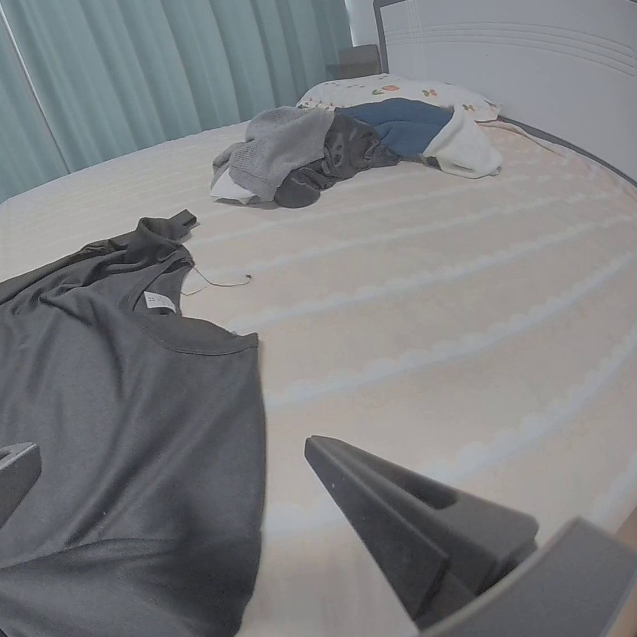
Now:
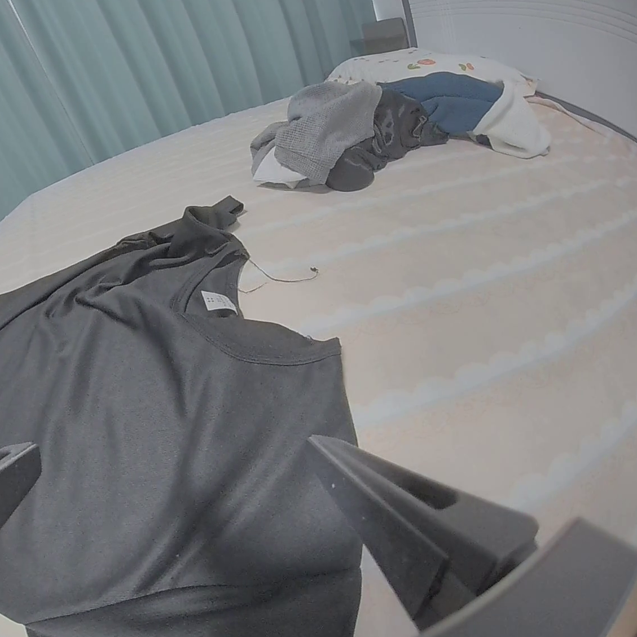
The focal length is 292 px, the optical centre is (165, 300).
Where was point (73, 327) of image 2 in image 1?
[35, 323]
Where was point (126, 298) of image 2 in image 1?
[82, 298]
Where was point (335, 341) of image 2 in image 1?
[254, 336]
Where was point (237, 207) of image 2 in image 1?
[191, 220]
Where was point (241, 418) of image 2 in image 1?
[167, 399]
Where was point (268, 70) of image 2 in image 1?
[244, 91]
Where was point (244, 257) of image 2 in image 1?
[190, 264]
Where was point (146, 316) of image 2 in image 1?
[98, 313]
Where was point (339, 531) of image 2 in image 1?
[243, 495]
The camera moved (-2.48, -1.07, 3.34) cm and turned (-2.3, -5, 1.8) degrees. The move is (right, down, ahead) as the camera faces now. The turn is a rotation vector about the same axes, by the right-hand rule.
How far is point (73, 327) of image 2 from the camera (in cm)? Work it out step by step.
In image 1: (35, 323)
Lens distortion: too large to triangulate
Depth: about 30.8 cm
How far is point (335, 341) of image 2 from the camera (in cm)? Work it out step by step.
In image 1: (254, 336)
Lens distortion: too large to triangulate
Depth: about 17.2 cm
